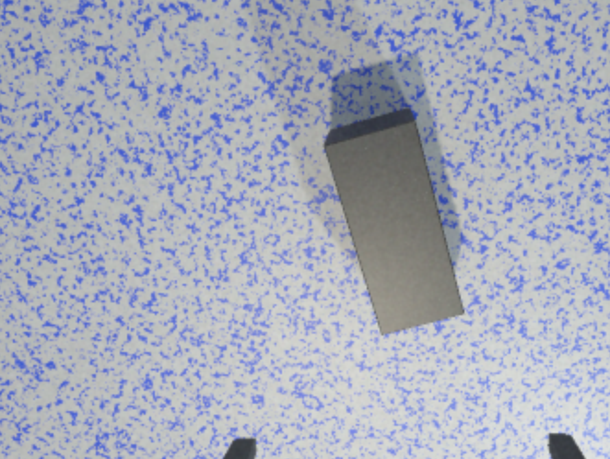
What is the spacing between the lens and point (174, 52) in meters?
0.370

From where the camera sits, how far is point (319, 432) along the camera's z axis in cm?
42.6

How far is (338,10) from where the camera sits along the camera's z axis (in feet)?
1.165

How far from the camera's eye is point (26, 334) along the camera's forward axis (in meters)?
0.424

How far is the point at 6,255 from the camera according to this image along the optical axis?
411mm

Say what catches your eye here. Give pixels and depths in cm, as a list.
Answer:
- box [393, 220]: 32.9 cm
